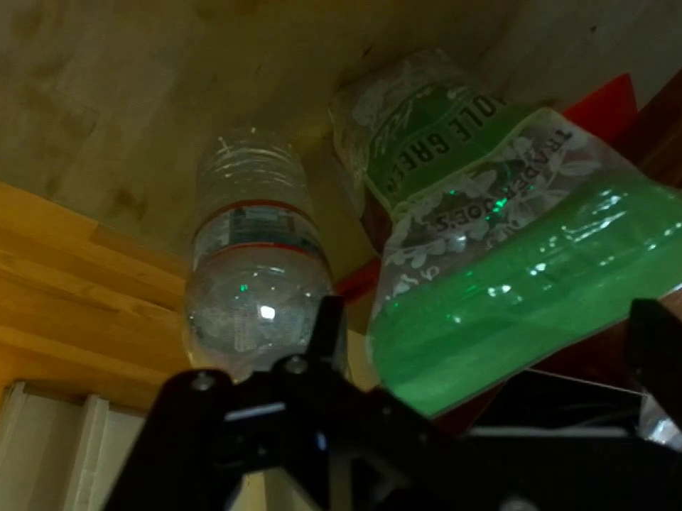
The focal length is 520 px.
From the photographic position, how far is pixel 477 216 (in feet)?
0.61

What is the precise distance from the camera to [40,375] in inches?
60.31

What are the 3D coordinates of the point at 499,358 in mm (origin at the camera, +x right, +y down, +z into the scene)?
(50, 33, 161)

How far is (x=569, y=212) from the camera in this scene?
0.17 metres

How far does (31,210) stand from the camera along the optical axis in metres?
1.26

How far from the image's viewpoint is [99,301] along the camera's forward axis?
4.707 ft

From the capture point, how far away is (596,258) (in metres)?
0.16

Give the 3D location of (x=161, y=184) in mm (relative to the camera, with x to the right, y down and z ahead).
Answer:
(-109, -44, 330)

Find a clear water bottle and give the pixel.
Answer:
[258,263]

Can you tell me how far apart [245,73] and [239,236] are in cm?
13.0

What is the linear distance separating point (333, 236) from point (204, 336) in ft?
0.61

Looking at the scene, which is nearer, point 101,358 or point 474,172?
point 474,172

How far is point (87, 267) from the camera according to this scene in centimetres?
136.9

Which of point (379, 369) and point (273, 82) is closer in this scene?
point (379, 369)

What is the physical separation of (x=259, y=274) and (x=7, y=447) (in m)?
1.52

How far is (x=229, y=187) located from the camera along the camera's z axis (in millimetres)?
257

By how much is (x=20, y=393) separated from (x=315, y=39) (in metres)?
1.57

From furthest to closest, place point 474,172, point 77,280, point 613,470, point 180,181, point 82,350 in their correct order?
point 82,350 > point 77,280 > point 180,181 > point 474,172 > point 613,470
